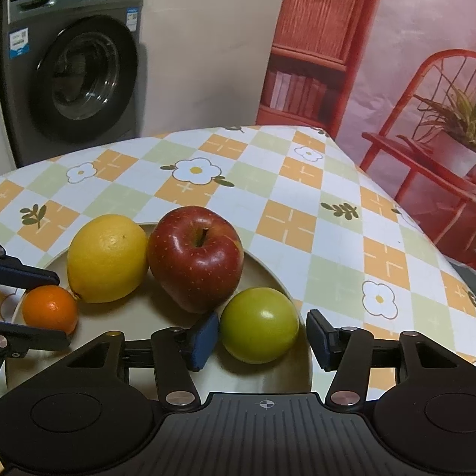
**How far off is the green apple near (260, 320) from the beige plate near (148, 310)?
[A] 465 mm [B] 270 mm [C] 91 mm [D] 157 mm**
[C] 91 mm

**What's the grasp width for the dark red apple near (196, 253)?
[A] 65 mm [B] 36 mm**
[A] 65 mm

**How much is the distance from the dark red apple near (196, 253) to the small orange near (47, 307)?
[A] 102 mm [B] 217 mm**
[A] 102 mm

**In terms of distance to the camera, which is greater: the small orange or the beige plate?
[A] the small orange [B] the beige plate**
[B] the beige plate

